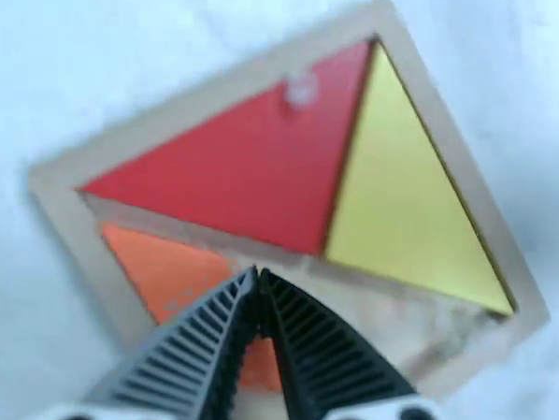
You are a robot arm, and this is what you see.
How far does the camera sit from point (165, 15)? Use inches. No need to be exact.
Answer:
5 in
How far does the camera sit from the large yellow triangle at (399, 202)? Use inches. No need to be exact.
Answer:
5 in
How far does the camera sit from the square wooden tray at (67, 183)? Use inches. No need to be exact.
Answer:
5 in
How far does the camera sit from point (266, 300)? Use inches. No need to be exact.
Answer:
4 in
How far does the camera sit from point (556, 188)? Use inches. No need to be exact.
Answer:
6 in
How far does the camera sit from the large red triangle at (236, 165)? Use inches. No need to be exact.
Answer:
5 in
